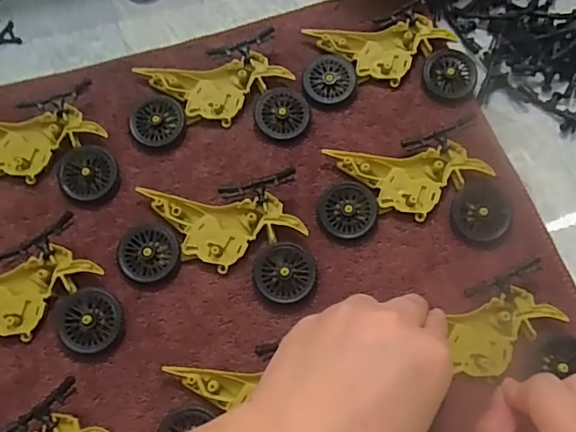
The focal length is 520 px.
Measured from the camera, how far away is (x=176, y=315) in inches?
12.22

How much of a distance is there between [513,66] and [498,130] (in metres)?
0.051

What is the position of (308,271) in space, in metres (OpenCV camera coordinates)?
(0.012, 0.034, 0.310)

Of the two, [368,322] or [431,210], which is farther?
[431,210]

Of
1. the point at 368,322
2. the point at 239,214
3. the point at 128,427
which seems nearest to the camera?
the point at 368,322

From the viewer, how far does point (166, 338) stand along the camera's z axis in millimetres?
305

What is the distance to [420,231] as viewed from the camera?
329 millimetres

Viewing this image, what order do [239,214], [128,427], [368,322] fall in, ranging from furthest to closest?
[239,214], [128,427], [368,322]

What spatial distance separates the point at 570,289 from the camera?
1.047 feet

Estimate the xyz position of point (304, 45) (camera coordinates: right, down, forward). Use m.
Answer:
(0.012, -0.123, 0.373)

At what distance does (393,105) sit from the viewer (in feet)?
1.182

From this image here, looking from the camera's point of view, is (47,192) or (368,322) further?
(47,192)

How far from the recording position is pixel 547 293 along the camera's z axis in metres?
0.316

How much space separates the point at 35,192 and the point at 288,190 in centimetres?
16.4

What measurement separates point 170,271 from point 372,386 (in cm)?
15.6

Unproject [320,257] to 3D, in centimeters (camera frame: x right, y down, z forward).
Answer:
(2.1, 2.6, 32.4)

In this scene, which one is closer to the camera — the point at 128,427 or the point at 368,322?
the point at 368,322

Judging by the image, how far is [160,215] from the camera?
1.074 feet

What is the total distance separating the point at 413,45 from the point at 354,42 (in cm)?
4.1

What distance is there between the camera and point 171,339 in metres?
0.304

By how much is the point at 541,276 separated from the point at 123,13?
13.83 inches

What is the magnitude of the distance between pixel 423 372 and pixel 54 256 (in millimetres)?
222

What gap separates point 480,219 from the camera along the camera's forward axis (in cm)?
32.3
